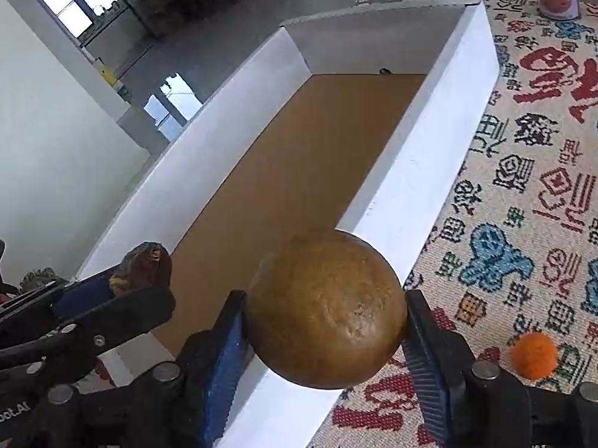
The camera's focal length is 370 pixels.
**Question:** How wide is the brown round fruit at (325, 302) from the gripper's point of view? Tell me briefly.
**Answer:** The real width of the brown round fruit at (325, 302) is roughly 46mm.

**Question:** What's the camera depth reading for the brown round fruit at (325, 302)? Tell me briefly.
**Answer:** The depth of the brown round fruit at (325, 302) is 95mm.

